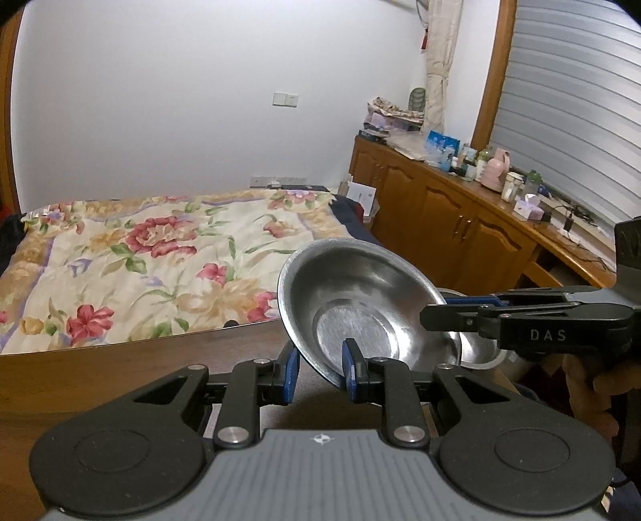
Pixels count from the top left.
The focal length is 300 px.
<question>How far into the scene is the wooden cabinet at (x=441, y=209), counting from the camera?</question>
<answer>~1.48 m</answer>
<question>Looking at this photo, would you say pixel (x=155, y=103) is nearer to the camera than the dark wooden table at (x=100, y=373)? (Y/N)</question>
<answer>N</answer>
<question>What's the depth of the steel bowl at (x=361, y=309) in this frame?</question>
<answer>~0.22 m</answer>
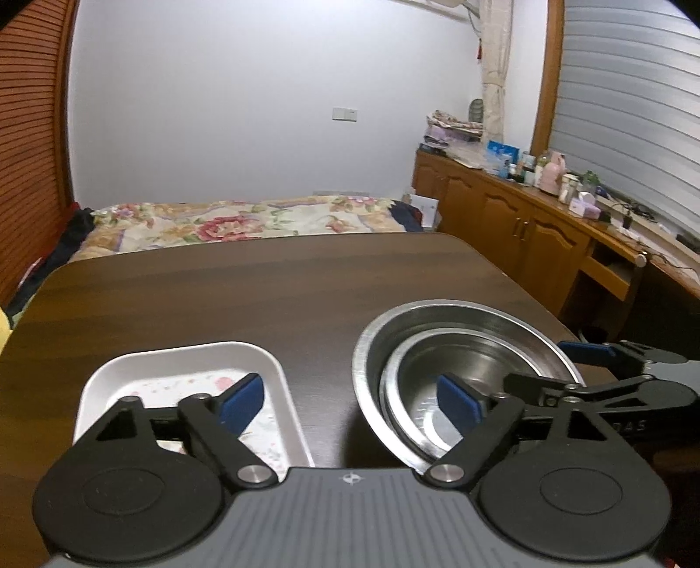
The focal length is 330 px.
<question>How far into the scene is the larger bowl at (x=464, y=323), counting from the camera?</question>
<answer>~0.24 m</answer>
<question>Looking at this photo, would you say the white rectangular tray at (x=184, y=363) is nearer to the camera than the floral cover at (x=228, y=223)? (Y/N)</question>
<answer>Y</answer>
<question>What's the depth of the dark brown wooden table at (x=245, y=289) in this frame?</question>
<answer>~0.35 m</answer>
